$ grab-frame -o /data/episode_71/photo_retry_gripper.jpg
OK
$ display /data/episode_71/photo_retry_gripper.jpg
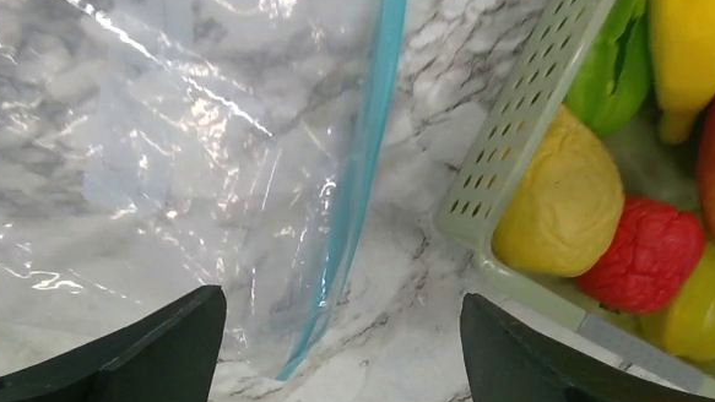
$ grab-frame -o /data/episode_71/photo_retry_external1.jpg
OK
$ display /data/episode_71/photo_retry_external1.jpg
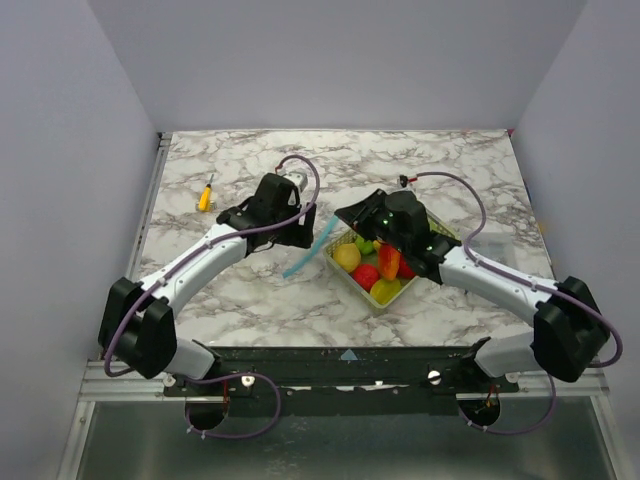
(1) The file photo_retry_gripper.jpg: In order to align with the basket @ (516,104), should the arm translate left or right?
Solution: right
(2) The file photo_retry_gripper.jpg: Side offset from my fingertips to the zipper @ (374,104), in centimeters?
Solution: 1.5 centimeters to the right
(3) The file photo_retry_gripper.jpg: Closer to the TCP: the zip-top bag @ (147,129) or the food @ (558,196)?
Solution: the food
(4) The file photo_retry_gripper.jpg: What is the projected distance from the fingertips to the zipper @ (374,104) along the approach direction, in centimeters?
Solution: 14.7 centimeters
